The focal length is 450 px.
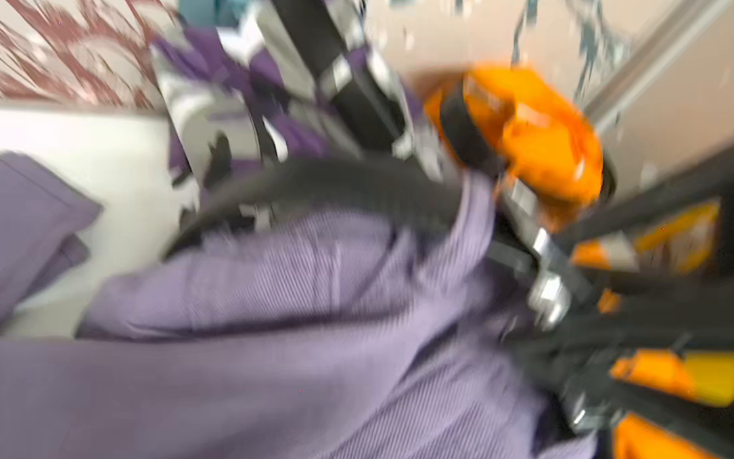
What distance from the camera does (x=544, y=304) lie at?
145mm

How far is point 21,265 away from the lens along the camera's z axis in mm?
304

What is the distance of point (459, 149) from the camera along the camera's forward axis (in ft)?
1.717

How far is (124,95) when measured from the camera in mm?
483

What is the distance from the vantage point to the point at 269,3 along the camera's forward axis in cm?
40.2

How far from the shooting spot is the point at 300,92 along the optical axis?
39.2 centimetres

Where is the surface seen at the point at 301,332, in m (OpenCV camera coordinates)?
(-0.024, 0.035, 0.159)

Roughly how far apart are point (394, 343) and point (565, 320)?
53 mm

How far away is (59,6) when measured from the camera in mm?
402

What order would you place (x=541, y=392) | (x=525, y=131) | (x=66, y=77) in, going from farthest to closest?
(x=525, y=131)
(x=66, y=77)
(x=541, y=392)

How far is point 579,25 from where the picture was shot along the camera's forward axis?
27.40 inches

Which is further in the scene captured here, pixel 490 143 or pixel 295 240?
pixel 490 143

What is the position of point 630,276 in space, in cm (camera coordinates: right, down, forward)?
(9.7, 1.8, 18.7)

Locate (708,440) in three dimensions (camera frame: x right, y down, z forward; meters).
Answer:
(0.097, 0.058, 0.141)

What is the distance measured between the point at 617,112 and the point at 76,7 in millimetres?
766

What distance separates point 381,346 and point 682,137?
0.727 metres

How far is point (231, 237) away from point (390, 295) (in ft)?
0.203

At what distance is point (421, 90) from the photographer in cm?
66.9

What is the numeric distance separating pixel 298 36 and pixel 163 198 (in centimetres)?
17.9

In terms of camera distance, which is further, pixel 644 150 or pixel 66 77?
pixel 644 150

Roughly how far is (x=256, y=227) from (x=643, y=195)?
0.438ft

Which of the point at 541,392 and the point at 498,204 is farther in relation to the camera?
the point at 541,392

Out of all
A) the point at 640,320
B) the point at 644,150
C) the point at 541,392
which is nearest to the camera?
the point at 640,320
